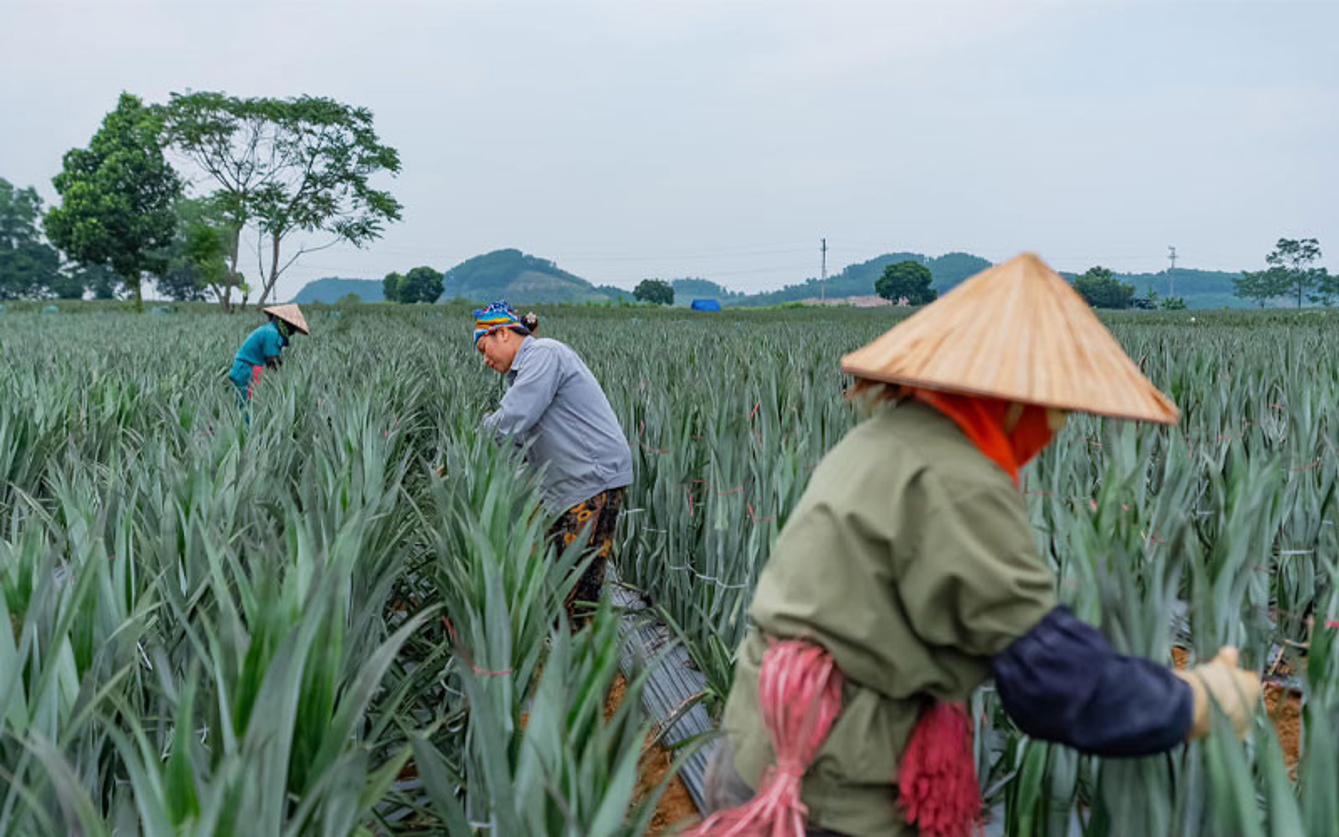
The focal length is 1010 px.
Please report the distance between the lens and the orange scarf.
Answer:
4.4 feet, roughly.
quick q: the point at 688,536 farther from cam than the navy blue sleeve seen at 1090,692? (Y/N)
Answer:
Y
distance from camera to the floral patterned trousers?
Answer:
11.7 feet or so.
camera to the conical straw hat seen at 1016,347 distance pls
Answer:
The depth is 4.2 feet.
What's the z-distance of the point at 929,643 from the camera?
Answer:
It's roughly 4.4 feet from the lens.
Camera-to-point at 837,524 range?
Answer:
It's about 4.3 feet away.
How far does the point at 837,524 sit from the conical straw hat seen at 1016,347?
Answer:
Looks like 1.0 feet.
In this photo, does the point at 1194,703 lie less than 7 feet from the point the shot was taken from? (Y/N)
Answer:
Y
